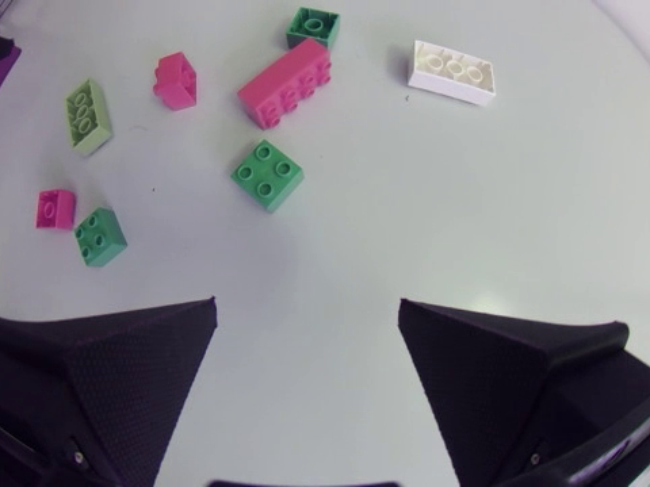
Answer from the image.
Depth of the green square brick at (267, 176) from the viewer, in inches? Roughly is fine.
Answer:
7 in from the camera.
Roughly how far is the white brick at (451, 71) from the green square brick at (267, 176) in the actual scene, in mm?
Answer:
My estimate is 149 mm.
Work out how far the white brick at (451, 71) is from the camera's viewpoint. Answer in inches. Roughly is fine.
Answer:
It's 7 in away.
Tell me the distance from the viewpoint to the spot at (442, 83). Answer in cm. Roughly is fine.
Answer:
About 18 cm from the camera.
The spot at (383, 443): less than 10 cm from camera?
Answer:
No
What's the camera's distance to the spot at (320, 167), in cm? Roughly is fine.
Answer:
About 19 cm.
